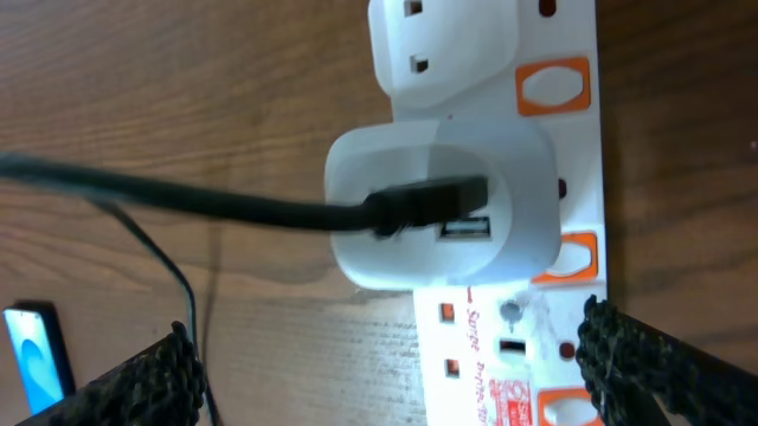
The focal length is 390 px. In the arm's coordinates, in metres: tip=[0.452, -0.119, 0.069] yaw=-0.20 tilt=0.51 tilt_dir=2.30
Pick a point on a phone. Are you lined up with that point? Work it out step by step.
Phone: pixel (30, 315)
Going straight down, the gripper lands at: (432, 288)
Offset right in the image ≈ -0.354 m
Offset up in the image ≈ -0.085 m
Image right, in the arm's axes = (cos(yaw), sin(yaw)) = (cos(-0.20), sin(-0.20)) = (0.980, -0.199)
Image up, in the arm's axes = (-sin(yaw), cos(yaw)) = (0.199, 0.980)
Move = offset right * image right + offset up * image up = -0.354 * (0.980, -0.199) + (-0.085) * (0.199, 0.980) = (-0.364, -0.013) m
Goal = tip + move = (0.452, -0.119) + (-0.364, -0.013) = (0.088, -0.132) m
Length of the move = sqrt((-0.364)^2 + (-0.013)^2) = 0.364 m
Lined up (within 0.02 m)? 0.364 >= 0.02, so no
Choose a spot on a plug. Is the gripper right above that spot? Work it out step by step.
Plug: pixel (443, 40)
Going straight down, the gripper lands at: (432, 288)
Offset right in the image ≈ 0.004 m
Offset up in the image ≈ 0.085 m
Image right, in the arm's axes = (cos(yaw), sin(yaw)) = (cos(-0.20), sin(-0.20)) = (0.980, -0.199)
Image up, in the arm's axes = (-sin(yaw), cos(yaw)) = (0.199, 0.980)
Move = offset right * image right + offset up * image up = 0.004 * (0.980, -0.199) + 0.085 * (0.199, 0.980) = (0.021, 0.083) m
Goal = tip + move = (0.452, -0.119) + (0.021, 0.083) = (0.473, -0.036) m
Length of the move = sqrt(0.021^2 + 0.083^2) = 0.086 m
Lined up (within 0.02 m)? 0.086 >= 0.02, so no
